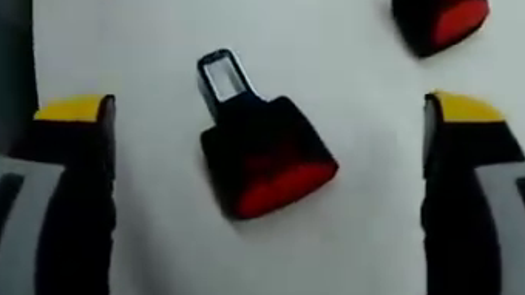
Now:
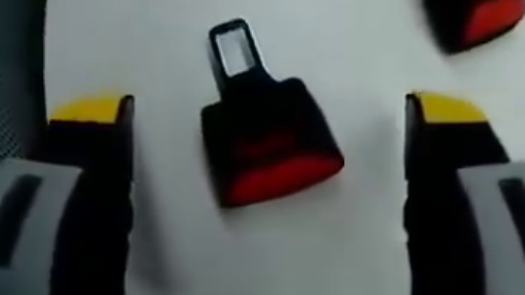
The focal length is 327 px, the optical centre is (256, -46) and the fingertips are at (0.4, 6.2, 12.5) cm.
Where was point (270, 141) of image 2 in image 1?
[268, 155]
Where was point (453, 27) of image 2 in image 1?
[420, 34]
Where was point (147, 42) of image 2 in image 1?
[136, 75]
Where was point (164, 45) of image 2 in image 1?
[153, 77]
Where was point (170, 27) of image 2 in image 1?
[157, 60]
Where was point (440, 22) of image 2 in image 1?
[408, 31]
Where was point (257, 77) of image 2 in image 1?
[247, 100]
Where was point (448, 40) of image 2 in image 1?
[417, 47]
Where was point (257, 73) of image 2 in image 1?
[246, 96]
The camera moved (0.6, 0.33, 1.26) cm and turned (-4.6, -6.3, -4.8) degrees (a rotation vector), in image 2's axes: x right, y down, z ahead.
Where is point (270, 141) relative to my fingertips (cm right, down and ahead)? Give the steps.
In image 1: (268, 155)
Lens distortion: too large to triangulate
Estimated depth ≈ 10.5 cm
Right of the camera ≈ 0.5 cm
Down from the camera ≈ 6.8 cm
Offset = (right, down, depth) − fingertips = (0.5, 6.8, 10.5) − (0.4, 6.2, 12.5) = (0.1, 0.6, -2.0) cm
Would closing now pinch that exact spot? yes
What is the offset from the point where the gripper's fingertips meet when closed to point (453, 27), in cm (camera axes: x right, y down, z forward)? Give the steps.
In image 1: (420, 34)
Lens distortion: too large to triangulate
Estimated depth ≈ 13.7 cm
Right of the camera ≈ 9.7 cm
Down from the camera ≈ 3.6 cm
Offset = (right, down, depth) − fingertips = (9.7, 3.6, 13.7) − (0.4, 6.2, 12.5) = (9.3, -2.6, 1.2) cm
Would closing now pinch that exact spot? no
